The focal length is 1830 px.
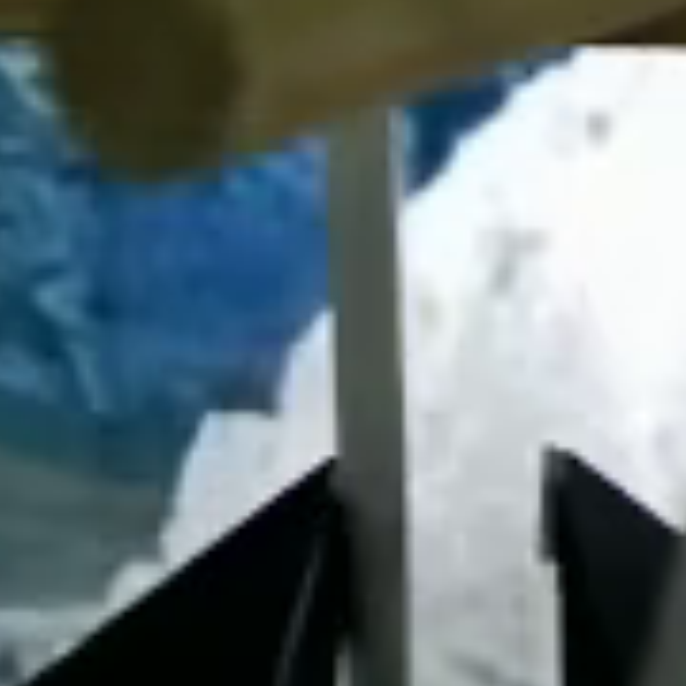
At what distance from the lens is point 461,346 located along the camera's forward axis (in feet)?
0.53

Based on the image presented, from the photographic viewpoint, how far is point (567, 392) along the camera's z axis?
0.16m

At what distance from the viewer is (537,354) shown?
0.519ft

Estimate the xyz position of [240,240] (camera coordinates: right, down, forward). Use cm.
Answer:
(-0.9, -0.9, 16.6)

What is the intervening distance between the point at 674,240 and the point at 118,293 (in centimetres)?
5.4

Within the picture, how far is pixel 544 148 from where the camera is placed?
0.15 m

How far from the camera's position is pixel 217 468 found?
17.5 centimetres

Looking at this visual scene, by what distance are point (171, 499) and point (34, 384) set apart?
0.02m

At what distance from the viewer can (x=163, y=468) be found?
0.582 ft

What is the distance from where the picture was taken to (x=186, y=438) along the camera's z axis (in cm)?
17.5

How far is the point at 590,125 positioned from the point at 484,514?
0.123ft

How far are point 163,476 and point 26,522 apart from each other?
0.02 meters

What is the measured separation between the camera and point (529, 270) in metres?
0.15

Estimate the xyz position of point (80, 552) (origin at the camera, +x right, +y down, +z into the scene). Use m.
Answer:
(-0.026, 0.021, 0.184)

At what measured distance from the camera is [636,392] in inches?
6.12

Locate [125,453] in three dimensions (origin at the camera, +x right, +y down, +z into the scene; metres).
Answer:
(-0.021, 0.011, 0.178)
